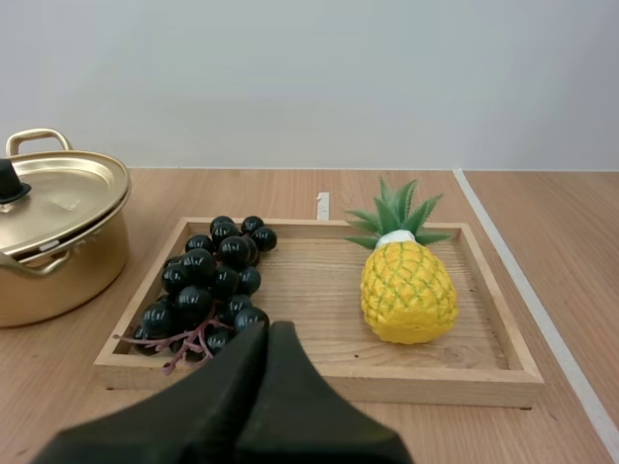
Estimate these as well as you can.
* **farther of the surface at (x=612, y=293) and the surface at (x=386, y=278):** The surface at (x=612, y=293)
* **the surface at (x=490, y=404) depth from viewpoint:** 0.22 m
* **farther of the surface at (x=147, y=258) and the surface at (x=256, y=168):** The surface at (x=256, y=168)
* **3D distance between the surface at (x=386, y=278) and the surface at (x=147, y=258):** 0.22 m
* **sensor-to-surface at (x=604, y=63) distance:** 0.39 m
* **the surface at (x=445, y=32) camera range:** 0.38 m
